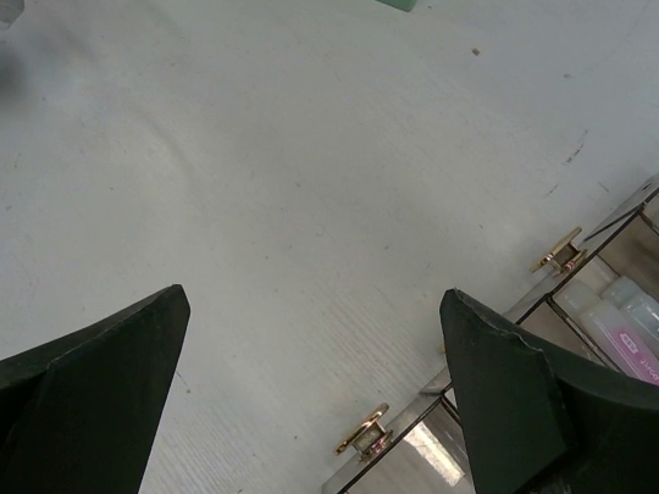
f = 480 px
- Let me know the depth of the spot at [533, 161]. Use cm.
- The depth is 34.9 cm.
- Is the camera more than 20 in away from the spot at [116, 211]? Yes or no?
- No
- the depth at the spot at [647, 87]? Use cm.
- 36.9 cm or so.
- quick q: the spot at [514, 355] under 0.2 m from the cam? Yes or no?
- Yes
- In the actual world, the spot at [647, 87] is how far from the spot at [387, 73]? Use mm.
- It comes to 205 mm.
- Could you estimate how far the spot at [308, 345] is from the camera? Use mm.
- I'd estimate 308 mm.
